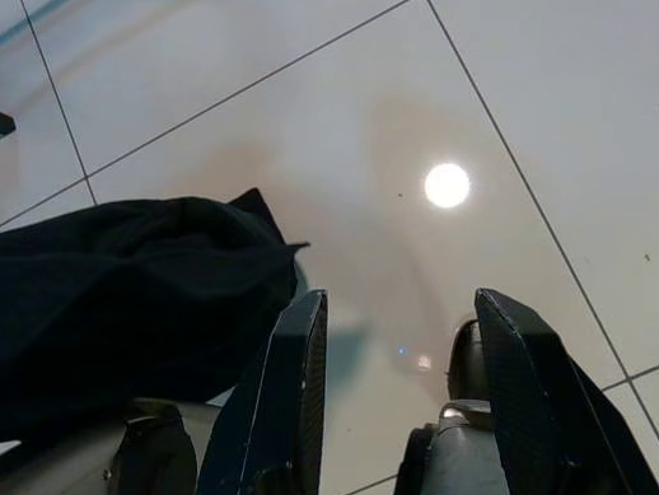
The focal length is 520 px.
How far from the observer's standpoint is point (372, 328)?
2.162 feet

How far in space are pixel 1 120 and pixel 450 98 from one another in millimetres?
721

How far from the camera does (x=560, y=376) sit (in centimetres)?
8.0

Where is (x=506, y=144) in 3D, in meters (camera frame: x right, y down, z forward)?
(0.226, -0.131, 0.640)

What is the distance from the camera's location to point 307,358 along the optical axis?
8.6cm

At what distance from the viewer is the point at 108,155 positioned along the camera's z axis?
813 mm

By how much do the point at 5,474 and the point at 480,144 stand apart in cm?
57.7

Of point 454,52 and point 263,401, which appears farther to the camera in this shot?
point 454,52

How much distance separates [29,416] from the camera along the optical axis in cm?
30.3

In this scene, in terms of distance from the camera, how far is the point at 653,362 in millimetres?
564

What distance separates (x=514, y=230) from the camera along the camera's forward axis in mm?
633

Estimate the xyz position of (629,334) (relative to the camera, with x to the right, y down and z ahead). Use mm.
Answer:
(345, 100, 575)

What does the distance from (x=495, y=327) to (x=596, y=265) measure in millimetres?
572

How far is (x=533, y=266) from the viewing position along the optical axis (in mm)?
623

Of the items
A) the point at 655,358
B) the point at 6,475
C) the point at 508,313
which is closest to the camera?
the point at 508,313

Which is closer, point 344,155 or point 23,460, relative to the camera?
point 23,460

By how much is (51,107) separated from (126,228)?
0.582 metres

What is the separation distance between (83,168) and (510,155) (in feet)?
2.112

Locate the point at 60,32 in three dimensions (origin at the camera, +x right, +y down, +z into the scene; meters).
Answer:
(-0.449, -0.360, 0.874)

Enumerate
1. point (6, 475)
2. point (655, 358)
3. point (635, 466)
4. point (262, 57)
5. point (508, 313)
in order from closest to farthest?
point (635, 466) < point (508, 313) < point (6, 475) < point (655, 358) < point (262, 57)

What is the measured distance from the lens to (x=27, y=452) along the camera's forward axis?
0.309m

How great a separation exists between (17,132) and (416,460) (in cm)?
87.5

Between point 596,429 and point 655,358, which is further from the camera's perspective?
point 655,358
